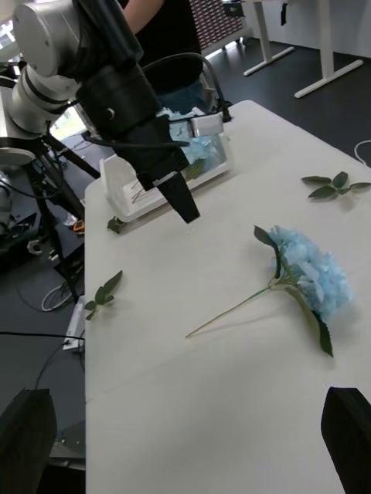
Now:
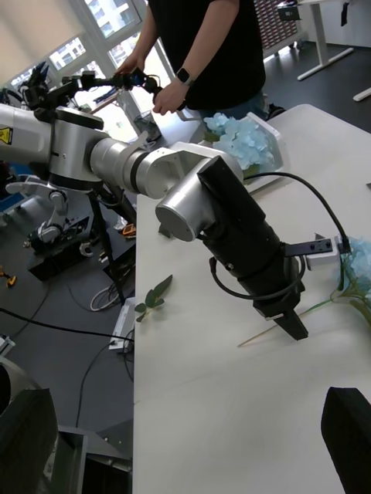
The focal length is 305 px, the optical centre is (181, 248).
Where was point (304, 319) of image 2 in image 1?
[246, 306]
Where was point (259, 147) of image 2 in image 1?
[203, 142]
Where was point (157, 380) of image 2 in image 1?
[108, 377]
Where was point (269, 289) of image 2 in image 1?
moved
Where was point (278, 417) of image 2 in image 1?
[223, 400]
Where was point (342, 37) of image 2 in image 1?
[283, 35]
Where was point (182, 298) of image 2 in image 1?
[132, 293]
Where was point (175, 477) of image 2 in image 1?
[128, 468]
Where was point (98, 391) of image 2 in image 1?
[53, 393]
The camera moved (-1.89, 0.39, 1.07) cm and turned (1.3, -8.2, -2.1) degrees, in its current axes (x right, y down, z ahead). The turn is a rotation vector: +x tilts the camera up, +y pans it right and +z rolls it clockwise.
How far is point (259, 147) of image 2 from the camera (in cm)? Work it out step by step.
In image 1: (203, 142)
Lens distortion: small
Corrected for the turn = (203, 142) rotated by (-1.3, 8.2, 2.1) degrees = (251, 149)
Parallax in x = 251 − 259 = -8 px, too small to triangulate
Estimated depth ≈ 80.3 cm
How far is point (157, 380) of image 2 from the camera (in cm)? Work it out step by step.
In image 1: (108, 377)
Lens distortion: small
Corrected for the turn = (108, 377) rotated by (-1.3, 8.2, 2.1) degrees = (148, 380)
Parallax in x = 148 − 157 = -9 px, too small to triangulate
Estimated depth ≈ 57.2 cm
